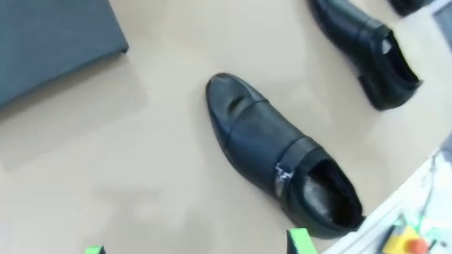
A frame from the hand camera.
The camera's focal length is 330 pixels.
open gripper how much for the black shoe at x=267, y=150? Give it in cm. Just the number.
8.9

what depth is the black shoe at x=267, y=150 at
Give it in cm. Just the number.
39.0

